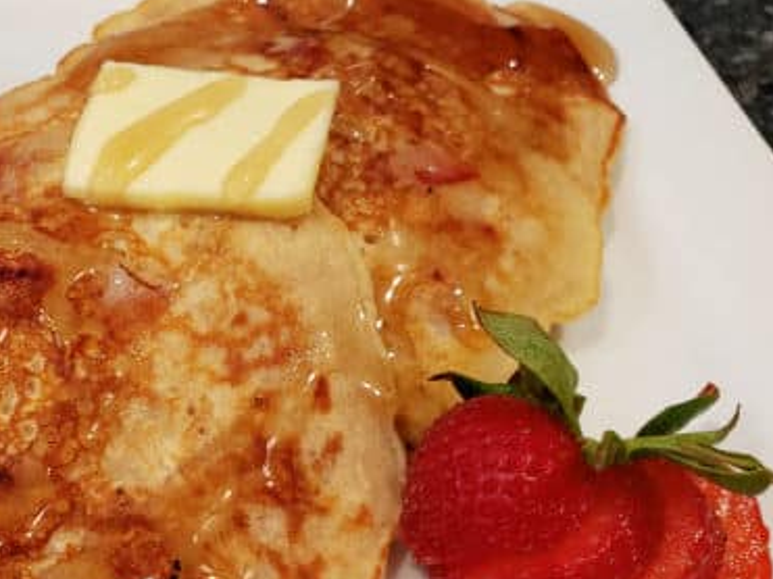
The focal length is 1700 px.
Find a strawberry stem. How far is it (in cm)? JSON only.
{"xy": [613, 448], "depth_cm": 21.2}
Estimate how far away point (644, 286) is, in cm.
26.7
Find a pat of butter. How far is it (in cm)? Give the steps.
Pixel: (201, 140)
Endpoints: (71, 142), (326, 140)
Apparent span = sqrt((326 - 71)^2 + (142 - 140)^2) = 255 px
Actual span: about 3.7 cm
Distance from the camera = focal length * actual span / apparent span = 1700 * 3.7 / 255 = 24.7 cm
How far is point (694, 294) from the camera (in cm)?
26.3
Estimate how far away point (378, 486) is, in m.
0.233
